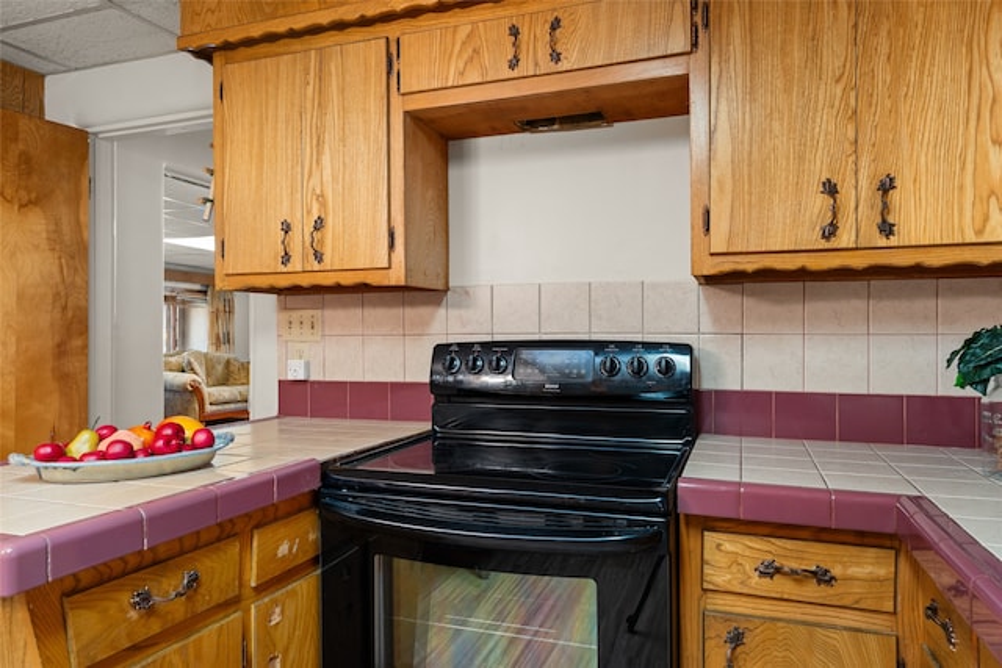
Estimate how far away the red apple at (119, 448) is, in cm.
127.1
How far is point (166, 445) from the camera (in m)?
1.337
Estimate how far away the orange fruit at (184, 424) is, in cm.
146.2
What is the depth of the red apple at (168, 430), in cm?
139.3
